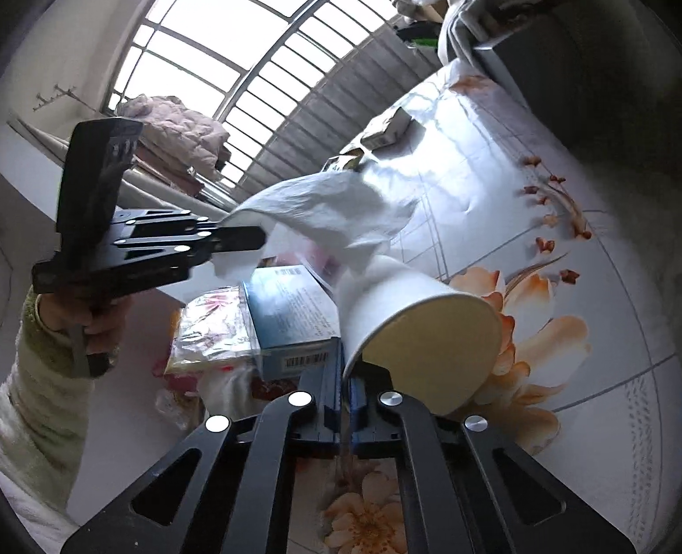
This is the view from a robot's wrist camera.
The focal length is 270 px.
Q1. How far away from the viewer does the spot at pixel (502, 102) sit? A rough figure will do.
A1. It's 20cm away.

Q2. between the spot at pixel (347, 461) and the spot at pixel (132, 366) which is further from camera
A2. The spot at pixel (132, 366) is more distant.

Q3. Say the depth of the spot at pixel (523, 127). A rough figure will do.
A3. About 17cm.

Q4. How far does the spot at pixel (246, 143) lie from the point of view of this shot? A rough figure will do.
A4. Somewhere near 185cm.

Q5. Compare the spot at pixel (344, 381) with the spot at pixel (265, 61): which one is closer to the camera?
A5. The closer one is the spot at pixel (344, 381).

